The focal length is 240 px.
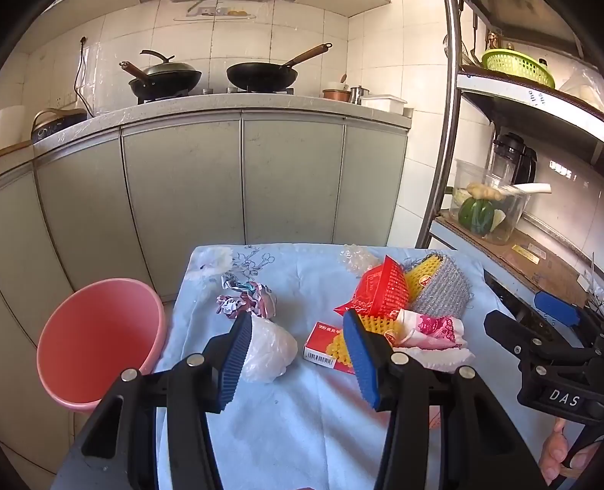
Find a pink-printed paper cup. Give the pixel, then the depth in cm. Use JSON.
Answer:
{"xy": [431, 329], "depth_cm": 22.4}

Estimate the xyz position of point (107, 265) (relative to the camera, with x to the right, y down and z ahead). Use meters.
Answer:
(-0.713, 0.064, 0.646)

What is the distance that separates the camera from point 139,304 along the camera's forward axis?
11.43 inches

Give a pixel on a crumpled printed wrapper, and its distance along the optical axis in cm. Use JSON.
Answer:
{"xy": [246, 299], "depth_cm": 24.4}

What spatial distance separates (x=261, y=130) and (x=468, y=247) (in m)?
0.69

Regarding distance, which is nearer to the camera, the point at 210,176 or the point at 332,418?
the point at 332,418

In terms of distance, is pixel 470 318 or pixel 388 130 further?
pixel 388 130

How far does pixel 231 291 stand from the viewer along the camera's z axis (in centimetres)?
32.2

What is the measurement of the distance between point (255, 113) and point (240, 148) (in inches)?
5.04

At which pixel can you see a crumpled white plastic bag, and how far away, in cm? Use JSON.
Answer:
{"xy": [268, 350], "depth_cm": 18.5}

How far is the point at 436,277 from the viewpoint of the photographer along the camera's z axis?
11.38 inches

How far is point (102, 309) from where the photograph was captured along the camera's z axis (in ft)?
0.89

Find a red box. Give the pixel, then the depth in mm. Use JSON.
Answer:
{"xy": [324, 343], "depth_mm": 219}

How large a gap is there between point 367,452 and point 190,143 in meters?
0.80

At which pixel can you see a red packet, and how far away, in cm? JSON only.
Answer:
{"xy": [381, 291], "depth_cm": 25.3}

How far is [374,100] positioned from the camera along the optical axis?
916 millimetres

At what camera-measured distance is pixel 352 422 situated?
0.16m

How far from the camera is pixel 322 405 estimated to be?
7.07 inches

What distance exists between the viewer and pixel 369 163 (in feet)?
3.13

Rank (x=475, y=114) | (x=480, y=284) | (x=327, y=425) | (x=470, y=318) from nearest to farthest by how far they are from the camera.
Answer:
1. (x=327, y=425)
2. (x=470, y=318)
3. (x=480, y=284)
4. (x=475, y=114)

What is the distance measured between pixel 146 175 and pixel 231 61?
844mm

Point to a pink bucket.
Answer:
[99, 341]

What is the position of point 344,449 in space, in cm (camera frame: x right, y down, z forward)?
(3.7, 17.1, 13.9)
